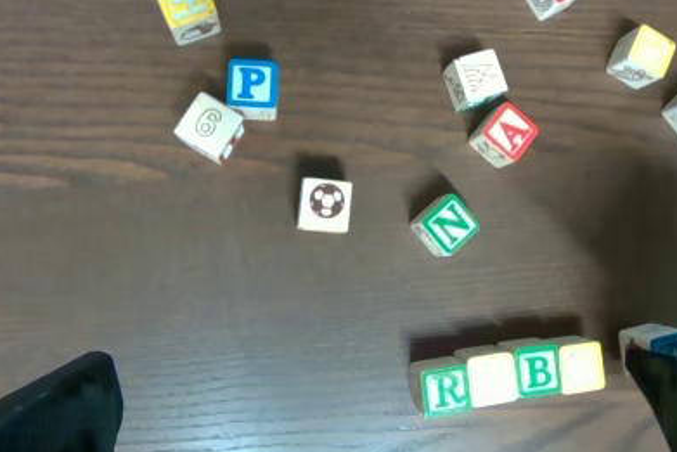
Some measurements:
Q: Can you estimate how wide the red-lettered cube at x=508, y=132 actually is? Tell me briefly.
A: About 3.7 cm, judging by the image.
